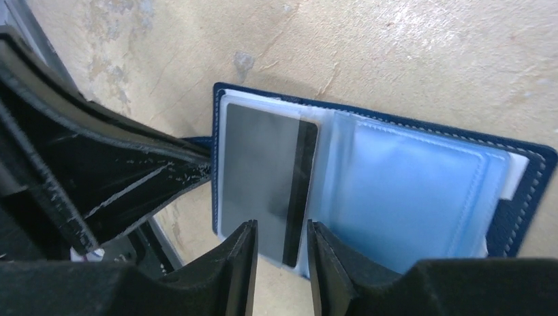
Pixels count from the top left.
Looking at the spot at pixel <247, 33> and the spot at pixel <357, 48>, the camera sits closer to the spot at pixel <357, 48>.
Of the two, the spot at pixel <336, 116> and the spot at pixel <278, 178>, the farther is the spot at pixel <278, 178>.
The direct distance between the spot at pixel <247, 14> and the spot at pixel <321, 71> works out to two inches.
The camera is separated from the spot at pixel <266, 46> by six inches.
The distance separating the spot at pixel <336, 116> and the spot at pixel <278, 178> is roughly two inches.
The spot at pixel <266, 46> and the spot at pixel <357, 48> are two inches apart.
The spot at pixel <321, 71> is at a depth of six inches.
